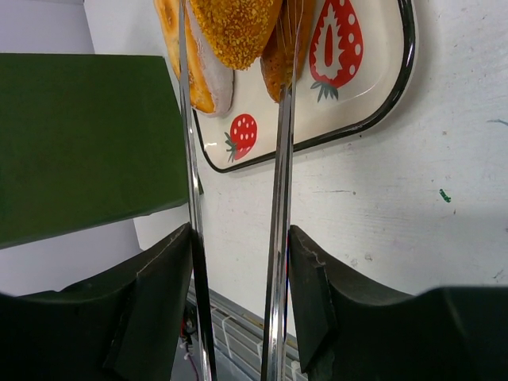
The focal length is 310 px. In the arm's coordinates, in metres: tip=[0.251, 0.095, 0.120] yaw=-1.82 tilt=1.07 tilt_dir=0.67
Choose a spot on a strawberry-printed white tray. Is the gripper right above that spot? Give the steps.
Strawberry-printed white tray: at (353, 81)
Spot straight below the gripper: (377, 191)
Offset right in the image ≈ -0.024 m
Offset up in the image ≈ 0.069 m
Image right, in the arm's axes = (cos(yaw), sin(yaw)) = (cos(-1.82), sin(-1.82)) = (-0.247, -0.969)
Image up, in the arm's axes = (-sin(yaw), cos(yaw)) = (0.969, -0.247)
Move = offset right × image right + offset up × image up = -0.024 × (-0.247, -0.969) + 0.069 × (0.969, -0.247) = (0.073, 0.006) m
Target = tip + move = (0.251, 0.095) + (0.073, 0.006) = (0.324, 0.101) m
Length of the move = √(0.073² + 0.006²) = 0.073 m
Lined up (within 0.02 m)? 0.073 ≥ 0.02, so no
